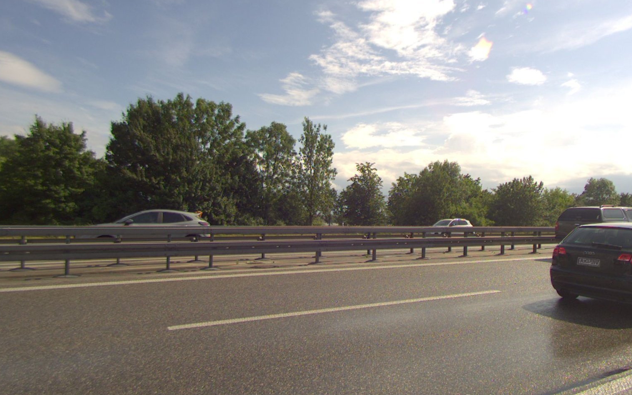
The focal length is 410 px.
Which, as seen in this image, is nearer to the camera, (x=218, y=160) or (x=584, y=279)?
(x=584, y=279)

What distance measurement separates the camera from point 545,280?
20.7ft

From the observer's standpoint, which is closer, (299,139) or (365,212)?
(299,139)

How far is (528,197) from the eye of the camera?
169 ft

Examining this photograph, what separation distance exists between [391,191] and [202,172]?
33.3m

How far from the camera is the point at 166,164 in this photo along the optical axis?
33007mm

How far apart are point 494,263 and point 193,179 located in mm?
24685

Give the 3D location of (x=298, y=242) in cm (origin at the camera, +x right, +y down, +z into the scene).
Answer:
(-47, 119, 1137)

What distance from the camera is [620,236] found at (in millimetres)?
5839

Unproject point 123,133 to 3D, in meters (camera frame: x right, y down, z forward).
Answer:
(-16.24, -5.21, 36.48)

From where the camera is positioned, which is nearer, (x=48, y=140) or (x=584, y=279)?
(x=584, y=279)

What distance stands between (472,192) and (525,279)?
57.0 metres

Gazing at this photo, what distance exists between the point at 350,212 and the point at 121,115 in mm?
29406

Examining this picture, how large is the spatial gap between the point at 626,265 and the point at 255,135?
122 ft

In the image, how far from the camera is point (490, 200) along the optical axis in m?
54.8

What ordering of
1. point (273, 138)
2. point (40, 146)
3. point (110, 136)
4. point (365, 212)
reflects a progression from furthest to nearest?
point (365, 212) > point (273, 138) > point (110, 136) > point (40, 146)

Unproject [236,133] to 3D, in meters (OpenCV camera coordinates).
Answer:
(-7.77, -6.12, 41.65)

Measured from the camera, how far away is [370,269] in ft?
32.3

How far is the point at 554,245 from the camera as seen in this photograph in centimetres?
656

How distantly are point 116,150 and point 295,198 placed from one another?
15.8 metres

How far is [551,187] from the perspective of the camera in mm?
74833

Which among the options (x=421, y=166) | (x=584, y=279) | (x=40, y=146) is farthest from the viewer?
(x=421, y=166)

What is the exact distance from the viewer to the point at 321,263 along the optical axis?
35.9 ft
